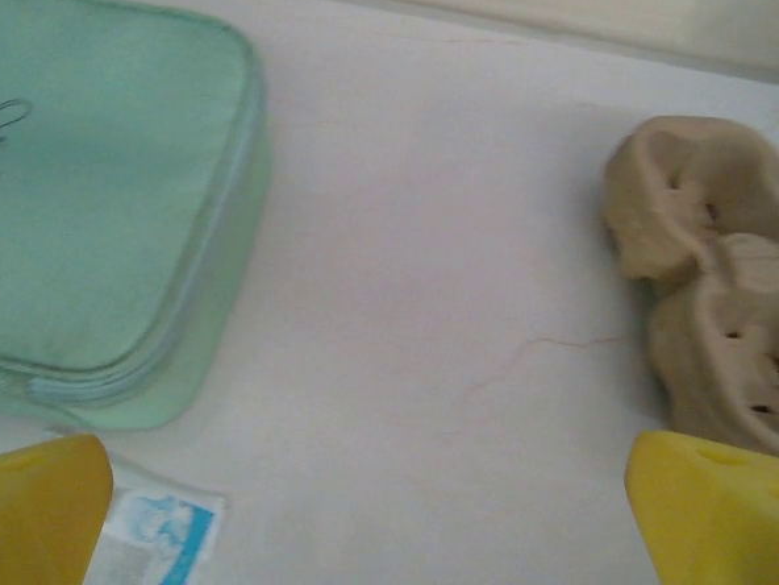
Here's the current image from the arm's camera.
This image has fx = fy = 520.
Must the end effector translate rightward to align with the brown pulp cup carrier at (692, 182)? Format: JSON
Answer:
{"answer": true}
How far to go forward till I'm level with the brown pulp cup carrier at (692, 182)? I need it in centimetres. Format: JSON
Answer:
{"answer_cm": 28.1}
